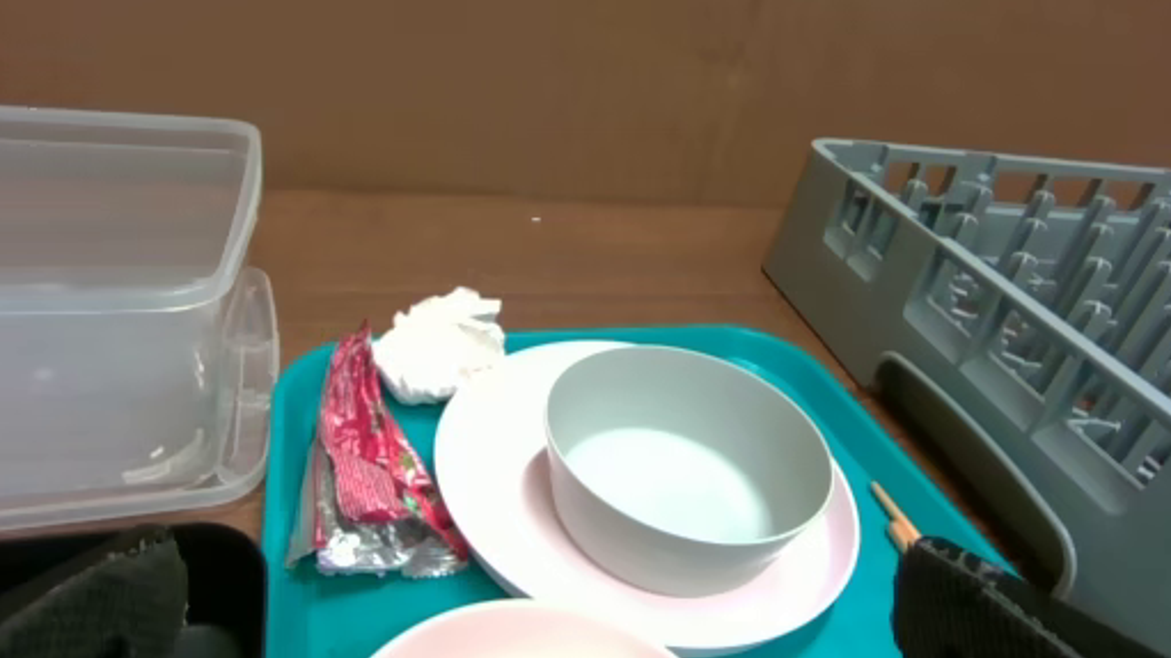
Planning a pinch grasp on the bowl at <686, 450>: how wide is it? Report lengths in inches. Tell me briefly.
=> Probably around 4.5 inches.
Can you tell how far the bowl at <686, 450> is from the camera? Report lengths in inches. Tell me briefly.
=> Maybe 14.2 inches.
